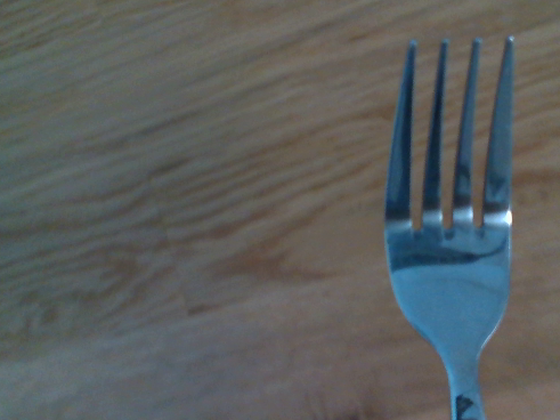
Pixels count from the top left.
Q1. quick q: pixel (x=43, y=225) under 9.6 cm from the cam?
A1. No

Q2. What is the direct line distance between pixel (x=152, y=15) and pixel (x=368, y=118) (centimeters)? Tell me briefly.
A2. Around 7.6 cm.

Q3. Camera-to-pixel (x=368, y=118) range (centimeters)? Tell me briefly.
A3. Depth: 21.5 cm.

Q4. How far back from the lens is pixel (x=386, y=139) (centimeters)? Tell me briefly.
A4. Depth: 21.5 cm.

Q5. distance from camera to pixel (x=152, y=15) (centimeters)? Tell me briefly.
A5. Approximately 22.1 cm.

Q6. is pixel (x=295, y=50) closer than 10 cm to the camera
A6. No

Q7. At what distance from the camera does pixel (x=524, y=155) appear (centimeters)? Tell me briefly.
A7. Approximately 21.3 cm.

